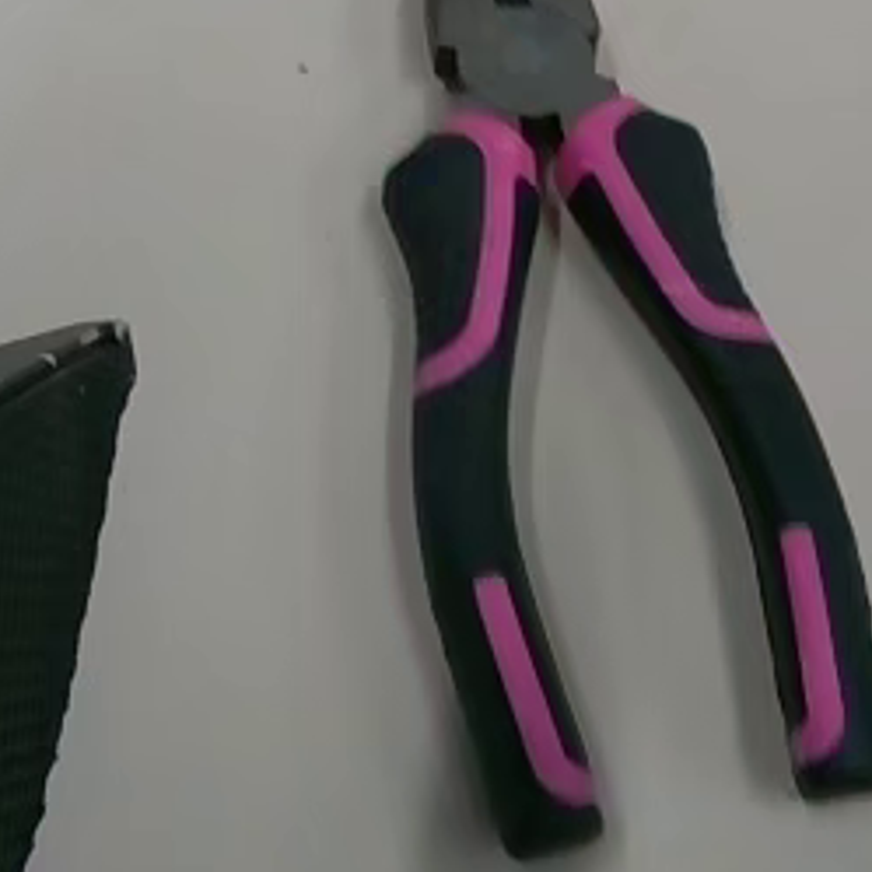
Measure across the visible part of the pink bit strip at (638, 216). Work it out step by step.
Actual size ≈ 3.8 cm
Endpoints: (582, 117), (705, 333)
Apparent size = √((705 - 582)² + (333 - 117)²) = 249 px
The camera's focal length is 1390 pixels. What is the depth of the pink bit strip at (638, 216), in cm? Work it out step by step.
Depth = focal length × actual size / apparent size = 1390 × 3.8 / 249 = 21.2 cm
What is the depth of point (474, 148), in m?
0.20
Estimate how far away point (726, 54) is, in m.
0.24
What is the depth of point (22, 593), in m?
0.08
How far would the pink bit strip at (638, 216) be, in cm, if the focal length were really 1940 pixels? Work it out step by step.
Depth = focal length × actual size / apparent size = 1940 × 3.8 / 249 = 29.6 cm
